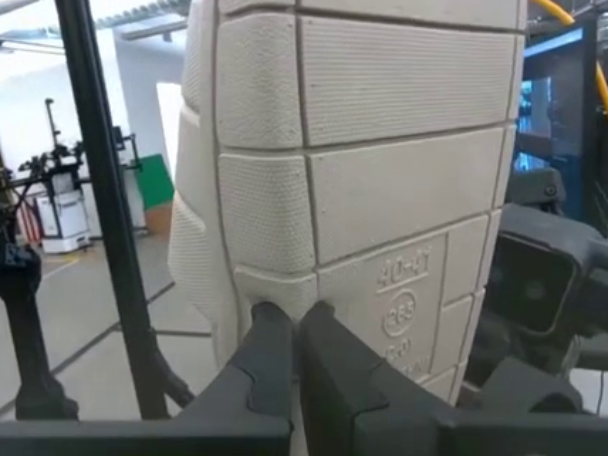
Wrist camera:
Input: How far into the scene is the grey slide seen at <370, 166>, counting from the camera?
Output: That's 11 cm.
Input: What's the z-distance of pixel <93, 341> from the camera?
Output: Roughly 326 cm from the viewpoint.
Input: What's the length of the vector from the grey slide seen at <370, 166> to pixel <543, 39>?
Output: That's roughly 86 cm.
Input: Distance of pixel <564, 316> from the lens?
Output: Around 22 cm.
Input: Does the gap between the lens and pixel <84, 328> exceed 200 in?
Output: no
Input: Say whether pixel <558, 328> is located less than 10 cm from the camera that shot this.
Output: no
